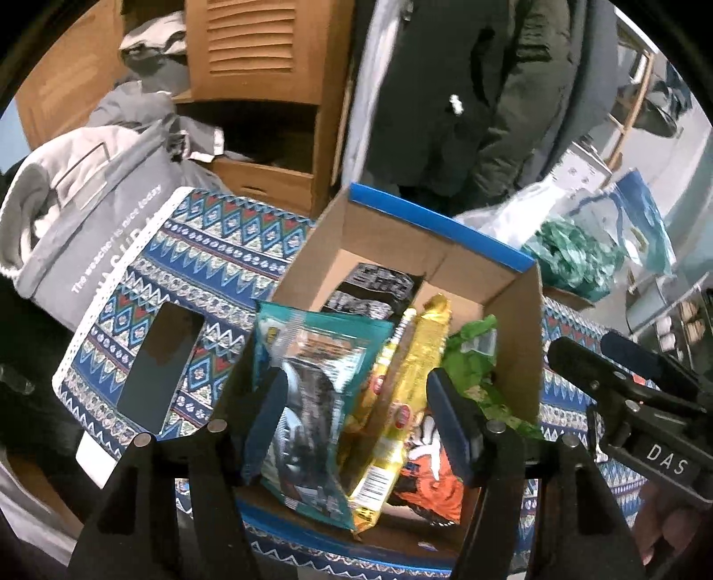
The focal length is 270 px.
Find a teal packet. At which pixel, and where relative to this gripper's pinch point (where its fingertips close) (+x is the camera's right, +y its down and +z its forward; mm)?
(312, 393), offset (-21, 12, 0)

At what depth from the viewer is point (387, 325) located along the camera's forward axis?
0.433ft

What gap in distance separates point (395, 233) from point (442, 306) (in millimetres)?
106

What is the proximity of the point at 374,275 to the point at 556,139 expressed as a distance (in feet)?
1.516

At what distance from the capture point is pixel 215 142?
0.651m

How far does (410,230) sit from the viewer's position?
292mm

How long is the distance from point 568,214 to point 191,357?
0.809 m

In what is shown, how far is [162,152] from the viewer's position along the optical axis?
331 millimetres

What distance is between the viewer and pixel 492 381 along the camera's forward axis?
25.9 centimetres

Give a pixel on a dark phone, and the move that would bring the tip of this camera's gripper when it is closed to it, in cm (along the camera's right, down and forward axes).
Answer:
(161, 362), offset (-22.9, 3.8, 12.7)

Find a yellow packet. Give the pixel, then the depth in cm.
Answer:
[401,402], 20.2 cm

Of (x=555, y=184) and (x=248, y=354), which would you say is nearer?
(x=248, y=354)

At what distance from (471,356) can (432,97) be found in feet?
1.431

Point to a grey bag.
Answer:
[89,214]

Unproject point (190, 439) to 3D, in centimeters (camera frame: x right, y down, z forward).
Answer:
(-4.8, 4.1, 6.2)

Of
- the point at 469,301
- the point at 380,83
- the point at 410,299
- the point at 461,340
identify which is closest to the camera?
the point at 461,340

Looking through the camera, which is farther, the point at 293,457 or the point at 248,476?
the point at 293,457

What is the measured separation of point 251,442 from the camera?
0.222ft

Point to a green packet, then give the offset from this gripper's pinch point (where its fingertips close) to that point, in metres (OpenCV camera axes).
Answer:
(473, 353), offset (0.099, 0.009, 0.080)

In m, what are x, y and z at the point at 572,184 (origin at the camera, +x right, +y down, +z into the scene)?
(0.616, -0.329, 0.539)

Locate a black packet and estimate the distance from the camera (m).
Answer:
(374, 290), 0.284 m

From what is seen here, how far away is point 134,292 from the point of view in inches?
11.35

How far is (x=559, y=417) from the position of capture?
0.937ft
